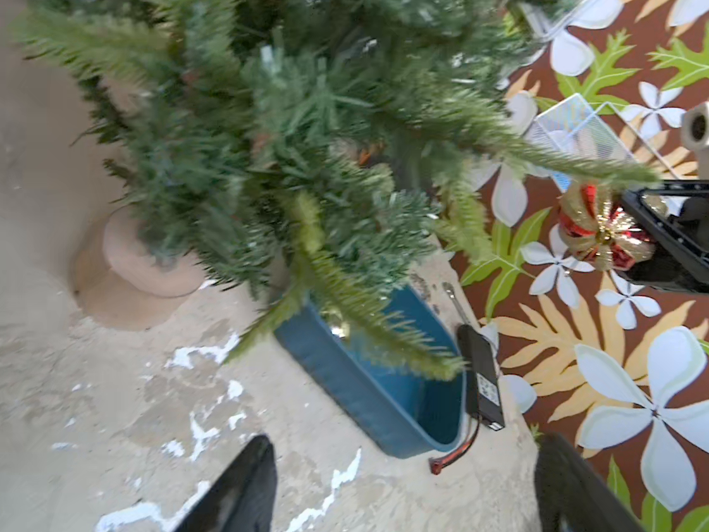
Q: distance camera the surface at (x=217, y=372)
A. 378 mm
B. 223 mm
A: A. 378 mm
Q: Which is farther away in this picture, the surface at (x=616, y=278) or the surface at (x=112, y=489)?
A. the surface at (x=616, y=278)
B. the surface at (x=112, y=489)
A: A. the surface at (x=616, y=278)
Q: Does the surface at (x=370, y=95) lie beyond 280 mm of the camera?
A. No
B. Yes
A: A. No
Q: In terms of distance to the camera, which is greater: the surface at (x=615, y=0) or the surface at (x=350, y=428)?
A. the surface at (x=615, y=0)
B. the surface at (x=350, y=428)
A: A. the surface at (x=615, y=0)
Q: Checking: how far is the surface at (x=350, y=428) from the surface at (x=370, y=95)?
A. 1475 mm
B. 3029 mm
C. 350 mm
D. 718 mm
A: C. 350 mm
Q: How far does the camera sit from the surface at (x=444, y=417)?
A. 914 mm
B. 270 mm
C. 147 mm
D. 497 mm
A: D. 497 mm
